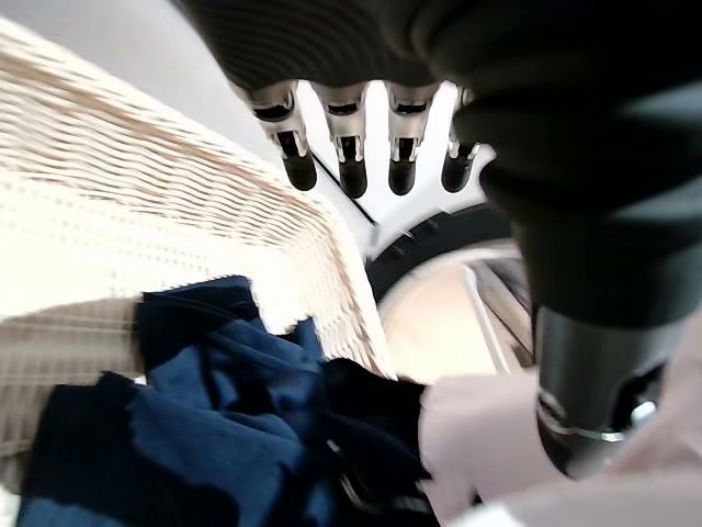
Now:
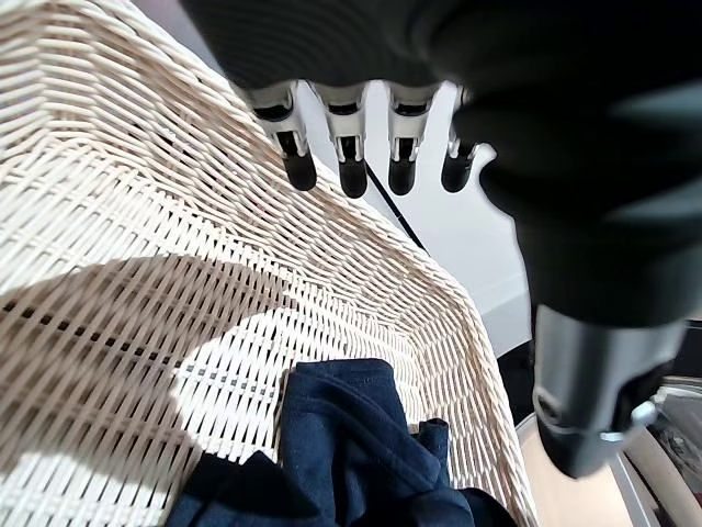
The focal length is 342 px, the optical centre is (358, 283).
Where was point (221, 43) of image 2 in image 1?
on the gripper
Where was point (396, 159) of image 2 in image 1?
on the gripper
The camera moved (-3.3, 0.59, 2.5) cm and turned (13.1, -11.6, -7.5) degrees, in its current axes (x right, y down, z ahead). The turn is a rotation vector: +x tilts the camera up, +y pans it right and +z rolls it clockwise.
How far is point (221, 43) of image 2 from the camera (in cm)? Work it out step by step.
In image 1: it moves with the camera, so can't triangulate
Depth ≈ 7.1 cm
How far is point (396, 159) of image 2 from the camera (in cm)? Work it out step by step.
In image 1: it moves with the camera, so can't triangulate
Depth ≈ 15.0 cm
